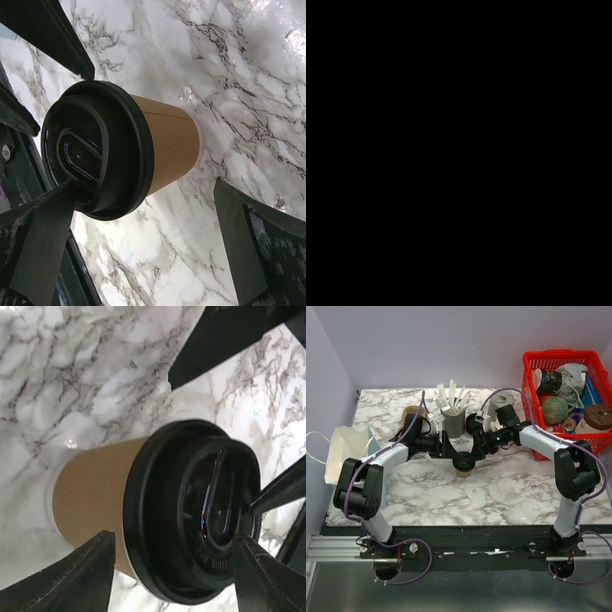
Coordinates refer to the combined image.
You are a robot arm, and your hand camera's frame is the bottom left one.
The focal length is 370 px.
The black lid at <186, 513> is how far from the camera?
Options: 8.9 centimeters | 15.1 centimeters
15.1 centimeters
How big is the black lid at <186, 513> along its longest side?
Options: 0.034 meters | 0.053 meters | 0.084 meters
0.084 meters
